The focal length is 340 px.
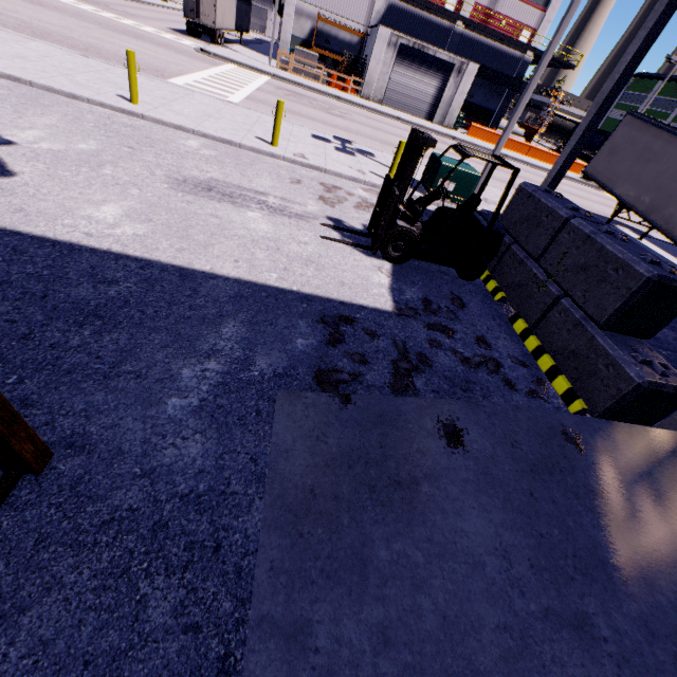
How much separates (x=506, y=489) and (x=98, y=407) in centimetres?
374

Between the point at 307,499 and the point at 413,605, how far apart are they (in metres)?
1.05

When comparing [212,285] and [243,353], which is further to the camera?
[212,285]

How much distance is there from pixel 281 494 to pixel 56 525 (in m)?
1.54

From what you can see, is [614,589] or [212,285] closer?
[614,589]

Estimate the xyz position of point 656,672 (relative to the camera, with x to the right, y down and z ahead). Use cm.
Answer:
(216, 227, 230)

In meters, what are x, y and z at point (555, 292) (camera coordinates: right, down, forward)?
(3.79, -0.80, 5.90)

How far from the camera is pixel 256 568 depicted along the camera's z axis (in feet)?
7.96

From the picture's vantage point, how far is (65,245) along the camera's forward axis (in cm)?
443

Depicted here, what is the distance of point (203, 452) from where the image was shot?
2939 mm

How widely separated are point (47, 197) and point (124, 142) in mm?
3360

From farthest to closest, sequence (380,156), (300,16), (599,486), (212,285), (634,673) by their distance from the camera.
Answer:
(300,16) → (380,156) → (212,285) → (599,486) → (634,673)

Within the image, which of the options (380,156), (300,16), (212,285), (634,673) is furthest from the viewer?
(300,16)

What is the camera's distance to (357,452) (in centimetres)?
322

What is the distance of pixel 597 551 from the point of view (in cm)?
286

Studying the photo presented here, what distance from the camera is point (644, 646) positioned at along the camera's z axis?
2.41 m

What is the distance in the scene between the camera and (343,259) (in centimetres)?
636

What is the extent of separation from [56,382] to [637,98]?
102698 millimetres

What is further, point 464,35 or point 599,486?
point 464,35

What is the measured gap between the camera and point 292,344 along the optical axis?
14.0 feet

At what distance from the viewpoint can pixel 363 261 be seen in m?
6.53

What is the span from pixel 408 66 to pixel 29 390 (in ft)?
118

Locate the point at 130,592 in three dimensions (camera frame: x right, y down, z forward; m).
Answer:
(-1.32, 1.61, 2.15)
